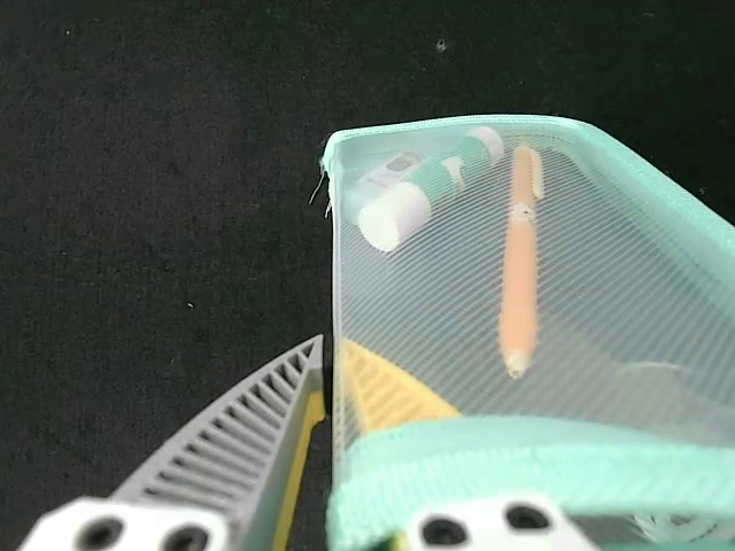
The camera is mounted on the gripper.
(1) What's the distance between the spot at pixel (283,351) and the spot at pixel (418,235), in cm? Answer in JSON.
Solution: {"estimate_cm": 8.7}
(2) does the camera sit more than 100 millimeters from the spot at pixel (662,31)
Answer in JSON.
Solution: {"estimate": true}
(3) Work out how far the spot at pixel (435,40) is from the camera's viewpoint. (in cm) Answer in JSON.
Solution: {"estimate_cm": 24.6}
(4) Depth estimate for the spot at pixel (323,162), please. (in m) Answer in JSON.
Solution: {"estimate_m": 0.243}
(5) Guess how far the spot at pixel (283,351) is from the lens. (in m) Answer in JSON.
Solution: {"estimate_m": 0.238}
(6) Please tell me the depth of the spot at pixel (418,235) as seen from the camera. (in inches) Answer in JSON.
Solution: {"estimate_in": 7.7}
